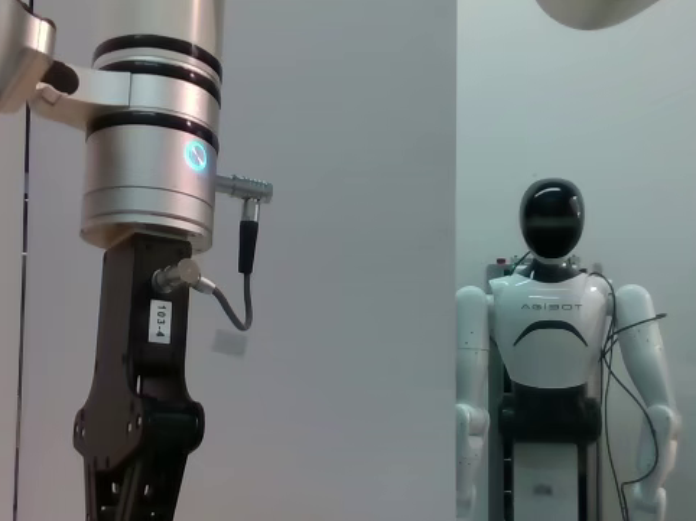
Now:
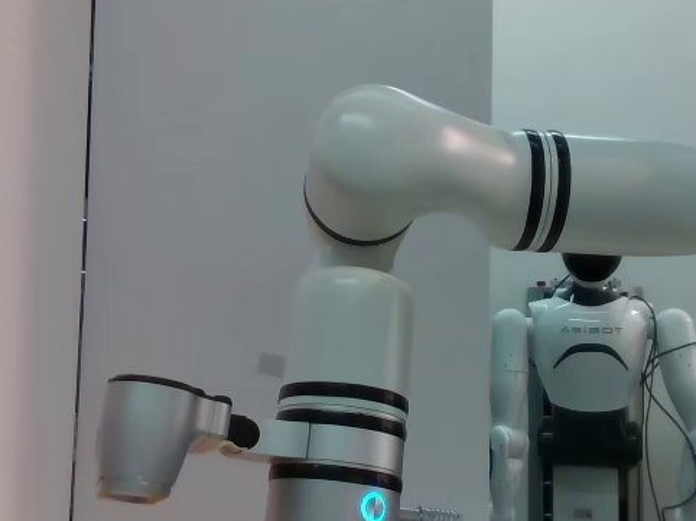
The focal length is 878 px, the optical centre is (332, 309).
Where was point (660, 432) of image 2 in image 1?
[619, 408]
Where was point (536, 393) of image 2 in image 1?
[497, 370]
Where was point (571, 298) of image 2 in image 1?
[531, 275]
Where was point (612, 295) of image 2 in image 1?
[572, 271]
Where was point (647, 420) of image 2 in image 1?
[606, 397]
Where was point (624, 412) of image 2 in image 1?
[583, 388]
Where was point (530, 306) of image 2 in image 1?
[491, 283]
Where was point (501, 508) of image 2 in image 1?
[463, 486]
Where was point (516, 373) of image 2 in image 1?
[477, 350]
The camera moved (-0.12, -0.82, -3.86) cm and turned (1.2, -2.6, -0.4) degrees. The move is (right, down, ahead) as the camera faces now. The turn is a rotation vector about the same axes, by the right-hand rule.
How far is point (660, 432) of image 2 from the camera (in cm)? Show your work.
In image 1: (619, 408)
Lens distortion: small
With the camera's turn undone = (619, 408) rotated by (-1.2, 2.6, 0.4) degrees = (664, 431)
Disparity in x = 664 - 660 = 4 px, too small to triangulate
Depth ~ 233.4 cm
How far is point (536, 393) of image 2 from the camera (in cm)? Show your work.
In image 1: (497, 370)
Lens distortion: small
With the camera's turn undone = (497, 370) rotated by (-1.2, 2.6, 0.4) degrees = (538, 390)
Disparity in y = 390 - 393 = -3 px, too small to triangulate
Depth ~ 236.7 cm
